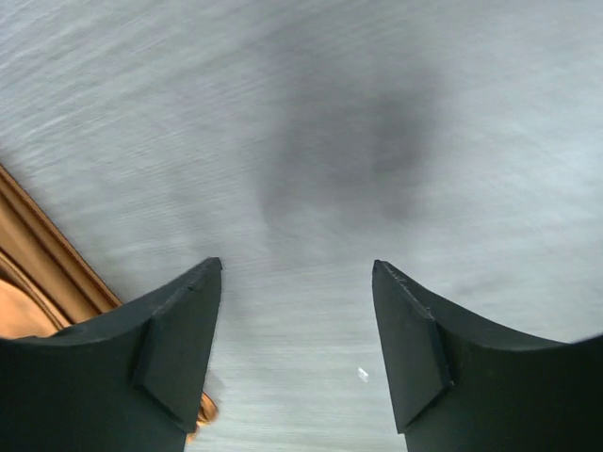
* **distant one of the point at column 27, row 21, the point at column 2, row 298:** The point at column 2, row 298
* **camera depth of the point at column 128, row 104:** 19.0 cm
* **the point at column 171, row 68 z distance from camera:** 17.5 cm
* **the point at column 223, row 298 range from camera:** 22.6 cm
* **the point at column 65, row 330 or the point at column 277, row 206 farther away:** The point at column 277, row 206
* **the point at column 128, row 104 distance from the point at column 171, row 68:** 3.4 cm
